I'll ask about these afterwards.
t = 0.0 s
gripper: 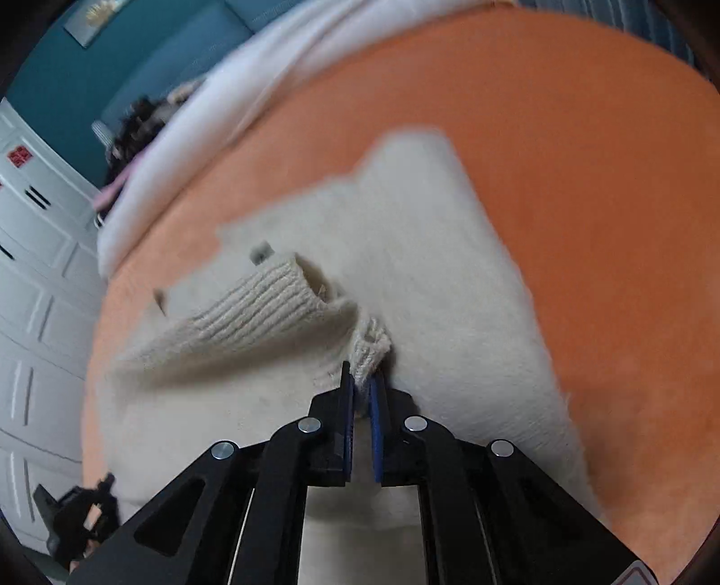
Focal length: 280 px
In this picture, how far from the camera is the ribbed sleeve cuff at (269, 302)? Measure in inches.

~5.2 inches

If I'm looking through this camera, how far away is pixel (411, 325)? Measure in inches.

~4.8 inches

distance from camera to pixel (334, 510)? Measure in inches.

~3.9 inches

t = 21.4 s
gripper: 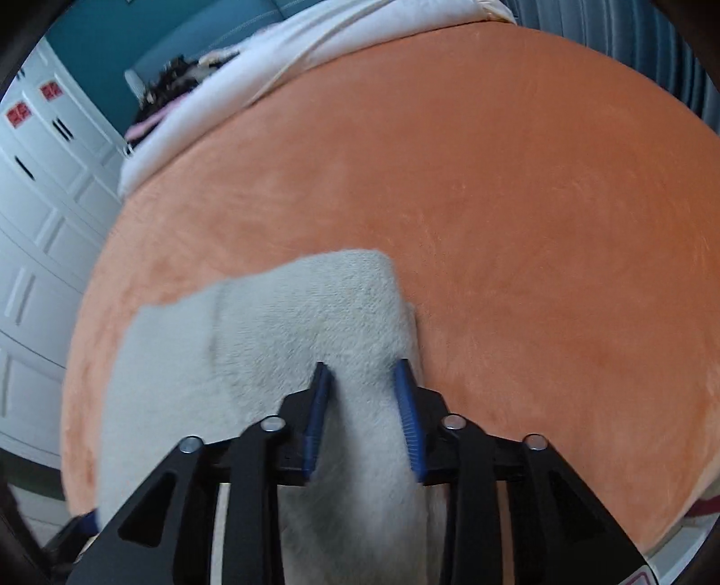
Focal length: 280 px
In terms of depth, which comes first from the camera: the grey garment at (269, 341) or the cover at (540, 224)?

the grey garment

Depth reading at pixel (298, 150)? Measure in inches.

~13.4 inches

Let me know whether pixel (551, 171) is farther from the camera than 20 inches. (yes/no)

no

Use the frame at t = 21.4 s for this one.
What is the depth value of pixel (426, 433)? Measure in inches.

~3.0 inches

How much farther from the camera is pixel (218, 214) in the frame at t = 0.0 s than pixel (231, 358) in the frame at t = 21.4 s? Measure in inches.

6.8 inches

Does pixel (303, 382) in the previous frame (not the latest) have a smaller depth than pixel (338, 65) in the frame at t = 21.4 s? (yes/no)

yes

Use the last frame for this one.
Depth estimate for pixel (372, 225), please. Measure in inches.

~8.8 inches

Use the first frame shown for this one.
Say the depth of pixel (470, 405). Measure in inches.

~3.7 inches

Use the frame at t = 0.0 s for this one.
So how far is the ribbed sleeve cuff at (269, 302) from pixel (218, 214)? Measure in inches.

~9.8 inches

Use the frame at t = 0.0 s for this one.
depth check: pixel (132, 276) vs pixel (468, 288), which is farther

pixel (132, 276)

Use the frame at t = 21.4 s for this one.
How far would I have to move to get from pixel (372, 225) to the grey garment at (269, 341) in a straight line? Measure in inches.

~5.3 inches

